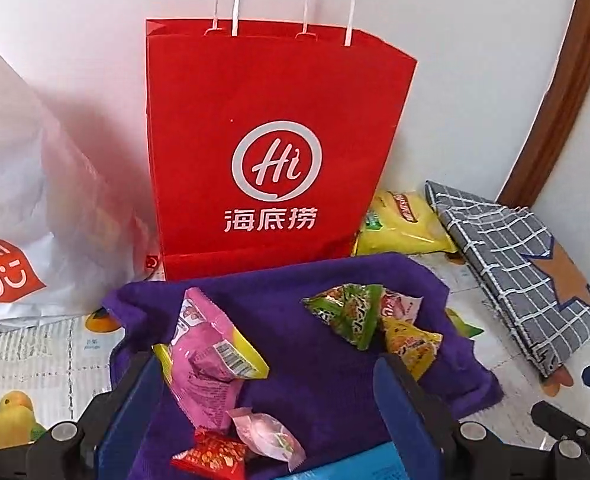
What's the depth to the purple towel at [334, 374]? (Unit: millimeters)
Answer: ~339mm
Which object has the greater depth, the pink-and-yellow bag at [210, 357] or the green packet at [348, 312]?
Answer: the green packet
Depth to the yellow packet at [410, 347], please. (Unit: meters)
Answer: ~0.319m
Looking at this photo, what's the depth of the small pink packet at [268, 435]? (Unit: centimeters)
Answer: ~24.4cm
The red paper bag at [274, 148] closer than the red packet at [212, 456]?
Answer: nope
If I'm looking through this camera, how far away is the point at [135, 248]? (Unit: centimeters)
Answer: ~36.8cm
